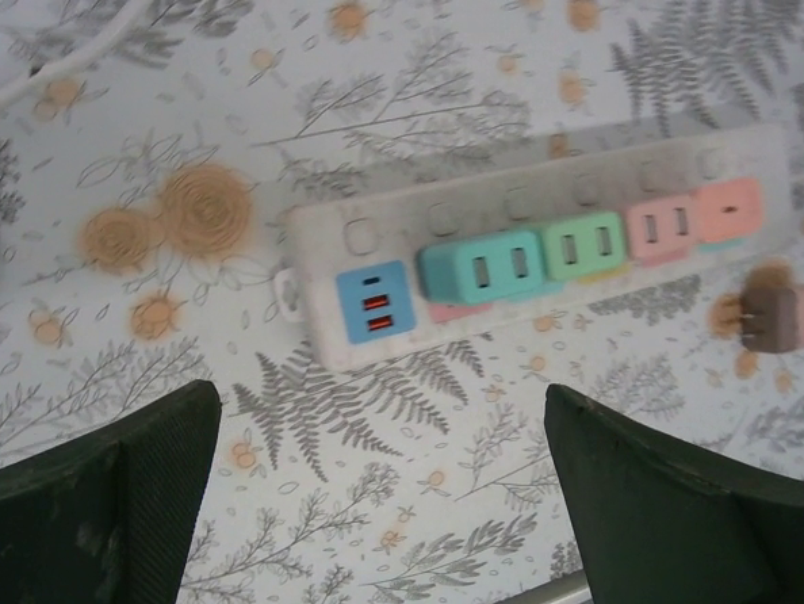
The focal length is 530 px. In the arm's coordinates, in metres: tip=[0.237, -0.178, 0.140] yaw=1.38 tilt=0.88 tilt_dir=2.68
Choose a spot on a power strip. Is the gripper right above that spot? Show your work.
Power strip: at (355, 247)
Spot straight below the gripper: (314, 360)
Offset right in the picture ≈ 0.017 m
Offset up in the picture ≈ 0.052 m
Picture right, in the arm's axes = (cos(yaw), sin(yaw)) = (cos(1.38), sin(1.38)) = (0.190, 0.982)
Picture up, in the arm's axes = (-sin(yaw), cos(yaw)) = (-0.982, 0.190)
Move = offset right · picture right + offset up · picture up = 0.017 · (0.190, 0.982) + 0.052 · (-0.982, 0.190) = (-0.048, 0.027) m
Goal = tip + move = (0.237, -0.178) + (-0.048, 0.027) = (0.189, -0.151) m
Length of the move = √((-0.048)² + 0.027²) = 0.055 m
Lined up (within 0.02 m)? 0.055 ≥ 0.02, so no
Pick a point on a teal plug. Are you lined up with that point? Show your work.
Teal plug: at (493, 267)
Spot straight below the gripper: (314, 360)
Offset right in the picture ≈ 0.064 m
Offset up in the picture ≈ 0.041 m
Picture right, in the arm's axes = (cos(yaw), sin(yaw)) = (cos(1.38), sin(1.38)) = (0.190, 0.982)
Picture up, in the arm's axes = (-sin(yaw), cos(yaw)) = (-0.982, 0.190)
Move = offset right · picture right + offset up · picture up = 0.064 · (0.190, 0.982) + 0.041 · (-0.982, 0.190) = (-0.028, 0.071) m
Goal = tip + move = (0.237, -0.178) + (-0.028, 0.071) = (0.209, -0.107) m
Length of the move = √((-0.028)² + 0.071²) = 0.076 m
Lined up (within 0.02 m)? 0.076 ≥ 0.02, so no
